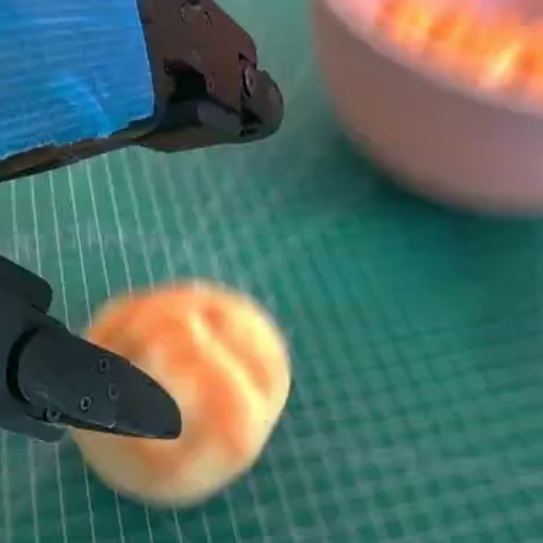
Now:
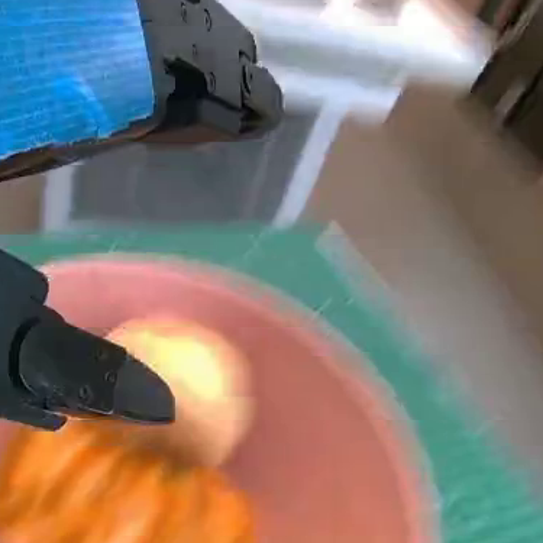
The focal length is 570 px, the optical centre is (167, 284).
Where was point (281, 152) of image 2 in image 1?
out of view
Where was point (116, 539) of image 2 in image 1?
[498, 55]
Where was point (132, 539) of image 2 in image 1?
[512, 56]
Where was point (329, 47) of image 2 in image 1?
out of view
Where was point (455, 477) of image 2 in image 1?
out of view
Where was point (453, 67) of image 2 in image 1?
out of view
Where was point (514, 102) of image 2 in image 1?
out of view
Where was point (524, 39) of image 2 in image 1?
out of view
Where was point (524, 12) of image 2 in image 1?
out of view
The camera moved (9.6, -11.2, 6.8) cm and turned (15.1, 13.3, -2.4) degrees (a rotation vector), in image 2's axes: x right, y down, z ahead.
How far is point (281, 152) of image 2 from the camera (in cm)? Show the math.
In image 1: out of view, so can't triangulate
Depth by eye ≈ 115.4 cm
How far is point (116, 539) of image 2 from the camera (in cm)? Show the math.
In image 1: (498, 55)
Lens distortion: small
With the camera's turn undone = (498, 55) rotated by (-15.1, -13.3, 2.4) degrees = (330, 239)
Shift in y = 239 − 539 = -300 px
Pixels from centre = 239 − 284 = -45 px
Depth = (focal length × move down − pixels from centre × move ahead) / shift = (570 × (-11.2) − (-45) × 6.8) / (-300) = (-6384 − (-306)) / (-300) = -6078 / (-300) = 20.3 cm
